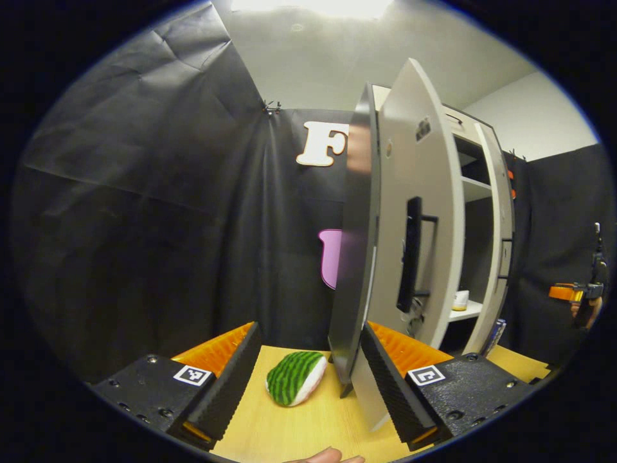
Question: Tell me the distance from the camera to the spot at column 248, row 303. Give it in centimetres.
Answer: 78.2 centimetres

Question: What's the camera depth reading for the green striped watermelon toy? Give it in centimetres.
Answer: 40.2 centimetres

